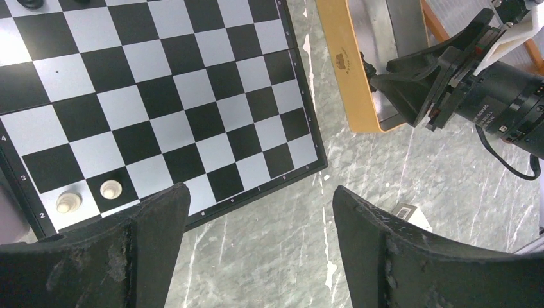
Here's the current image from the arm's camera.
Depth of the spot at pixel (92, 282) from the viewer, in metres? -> 0.069 metres
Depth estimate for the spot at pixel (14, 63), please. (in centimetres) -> 20.2 centimetres
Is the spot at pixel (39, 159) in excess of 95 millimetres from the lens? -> Yes
